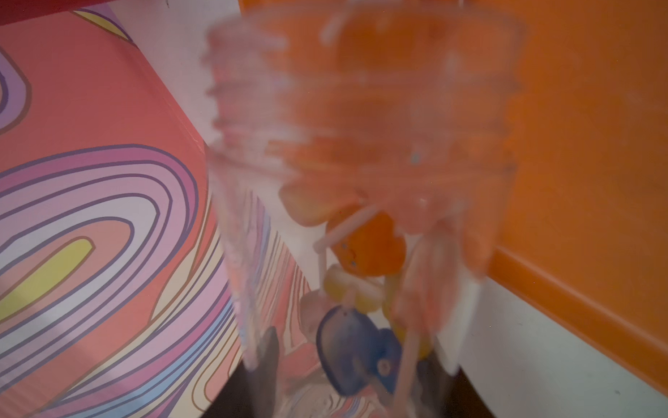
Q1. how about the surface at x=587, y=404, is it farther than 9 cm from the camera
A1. Yes

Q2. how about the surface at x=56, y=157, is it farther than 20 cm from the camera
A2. Yes

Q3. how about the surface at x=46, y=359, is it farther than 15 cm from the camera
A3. Yes

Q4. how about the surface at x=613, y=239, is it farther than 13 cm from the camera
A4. No

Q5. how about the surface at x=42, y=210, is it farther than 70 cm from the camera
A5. No

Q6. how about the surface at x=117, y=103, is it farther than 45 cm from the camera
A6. No

